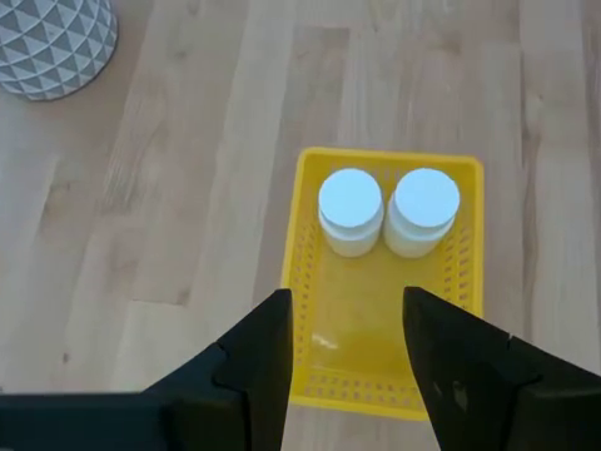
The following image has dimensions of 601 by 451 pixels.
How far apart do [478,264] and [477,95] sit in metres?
0.159

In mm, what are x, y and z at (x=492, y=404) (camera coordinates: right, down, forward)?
(30, 28, 63)

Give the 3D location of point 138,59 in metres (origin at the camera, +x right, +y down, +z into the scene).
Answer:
(-0.148, -0.151, 0.371)

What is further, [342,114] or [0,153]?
[0,153]

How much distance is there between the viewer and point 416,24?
1.133 ft

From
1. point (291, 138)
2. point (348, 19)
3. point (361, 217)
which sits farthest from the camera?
point (348, 19)

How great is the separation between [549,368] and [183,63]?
14.73 inches

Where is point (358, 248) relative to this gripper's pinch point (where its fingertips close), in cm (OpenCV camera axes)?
(2.6, -0.5, 15.7)

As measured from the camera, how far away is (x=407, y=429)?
0.257 m

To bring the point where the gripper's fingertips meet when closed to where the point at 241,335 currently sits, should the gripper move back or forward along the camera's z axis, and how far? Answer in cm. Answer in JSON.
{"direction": "back", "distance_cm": 3.2}

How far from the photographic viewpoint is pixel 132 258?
315 millimetres

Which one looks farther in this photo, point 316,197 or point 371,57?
point 371,57

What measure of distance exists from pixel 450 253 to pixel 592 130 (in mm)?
153

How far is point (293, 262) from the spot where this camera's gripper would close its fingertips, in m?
0.142

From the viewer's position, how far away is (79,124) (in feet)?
1.174

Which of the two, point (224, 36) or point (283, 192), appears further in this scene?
point (224, 36)

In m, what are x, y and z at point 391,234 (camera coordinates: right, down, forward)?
(0.058, 0.006, 0.260)

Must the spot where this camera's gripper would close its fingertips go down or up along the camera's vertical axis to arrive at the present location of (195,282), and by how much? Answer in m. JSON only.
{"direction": "down", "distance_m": 0.022}

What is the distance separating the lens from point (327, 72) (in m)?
0.342

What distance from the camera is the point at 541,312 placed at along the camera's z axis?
0.266m

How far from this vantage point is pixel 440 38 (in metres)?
0.338

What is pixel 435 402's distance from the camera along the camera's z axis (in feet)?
0.277

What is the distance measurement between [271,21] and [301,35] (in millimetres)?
33

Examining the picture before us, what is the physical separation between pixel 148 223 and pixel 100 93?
0.138 m

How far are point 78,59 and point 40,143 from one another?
0.264 feet

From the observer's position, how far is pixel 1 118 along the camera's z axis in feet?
1.214

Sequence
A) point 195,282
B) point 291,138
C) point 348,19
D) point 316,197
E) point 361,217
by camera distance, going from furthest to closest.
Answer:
point 348,19, point 291,138, point 195,282, point 316,197, point 361,217
